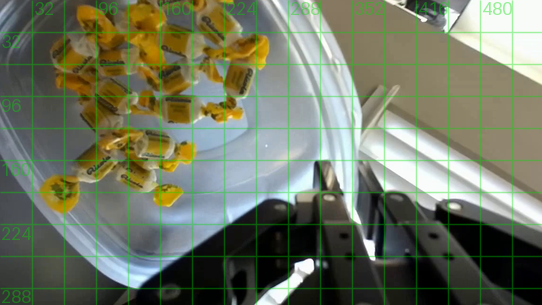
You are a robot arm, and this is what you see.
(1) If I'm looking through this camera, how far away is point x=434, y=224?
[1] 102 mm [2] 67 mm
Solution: [1]
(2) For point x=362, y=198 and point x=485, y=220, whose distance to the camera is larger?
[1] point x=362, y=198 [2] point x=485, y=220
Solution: [1]
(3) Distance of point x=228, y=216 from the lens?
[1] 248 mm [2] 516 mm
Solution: [1]
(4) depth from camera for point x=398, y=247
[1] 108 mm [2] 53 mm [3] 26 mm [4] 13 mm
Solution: [1]
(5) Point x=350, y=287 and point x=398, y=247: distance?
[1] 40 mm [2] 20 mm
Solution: [1]
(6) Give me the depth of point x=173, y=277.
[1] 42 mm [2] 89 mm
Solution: [2]
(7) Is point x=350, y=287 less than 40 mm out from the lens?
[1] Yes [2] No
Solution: [2]
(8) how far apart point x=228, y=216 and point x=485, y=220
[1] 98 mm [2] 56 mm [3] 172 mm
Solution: [3]
